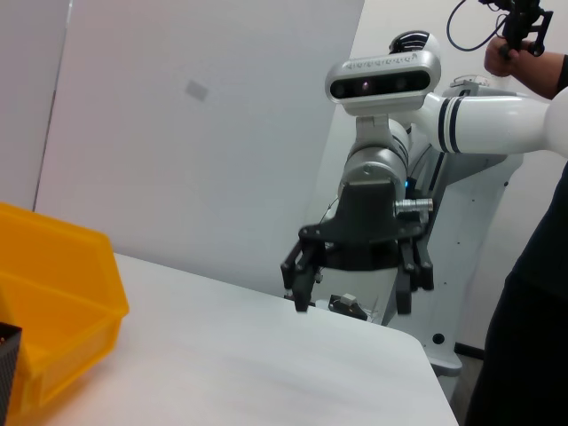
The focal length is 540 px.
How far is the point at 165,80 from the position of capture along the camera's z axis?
78.4cm

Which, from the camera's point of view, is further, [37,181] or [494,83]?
[494,83]

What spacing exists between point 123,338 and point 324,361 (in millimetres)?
227

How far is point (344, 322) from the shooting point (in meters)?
0.769

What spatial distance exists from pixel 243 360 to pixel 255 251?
0.274m

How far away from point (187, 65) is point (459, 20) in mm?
2008

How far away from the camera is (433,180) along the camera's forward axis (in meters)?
2.012

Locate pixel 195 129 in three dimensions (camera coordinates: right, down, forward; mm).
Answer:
(-121, -127, 798)

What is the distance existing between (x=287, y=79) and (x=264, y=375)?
429 mm

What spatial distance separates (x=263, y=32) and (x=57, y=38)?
28.8cm

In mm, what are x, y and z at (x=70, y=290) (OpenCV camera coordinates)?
(-184, 67, 483)

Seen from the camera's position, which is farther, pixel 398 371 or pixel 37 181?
pixel 37 181

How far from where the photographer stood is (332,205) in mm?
2038

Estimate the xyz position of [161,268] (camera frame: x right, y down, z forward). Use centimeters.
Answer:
(-17.1, 7.8, 79.3)

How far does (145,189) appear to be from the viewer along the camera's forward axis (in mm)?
815

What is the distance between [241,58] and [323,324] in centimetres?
39.4

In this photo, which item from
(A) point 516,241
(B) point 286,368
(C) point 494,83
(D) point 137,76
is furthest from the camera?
(A) point 516,241

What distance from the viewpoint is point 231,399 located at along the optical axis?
1.641 ft

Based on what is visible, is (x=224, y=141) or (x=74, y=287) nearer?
(x=74, y=287)

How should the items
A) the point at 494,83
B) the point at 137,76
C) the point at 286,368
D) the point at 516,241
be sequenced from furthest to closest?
the point at 516,241 > the point at 494,83 > the point at 137,76 > the point at 286,368

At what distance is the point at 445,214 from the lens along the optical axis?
197.4 cm

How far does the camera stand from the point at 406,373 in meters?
0.658

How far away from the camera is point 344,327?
746mm
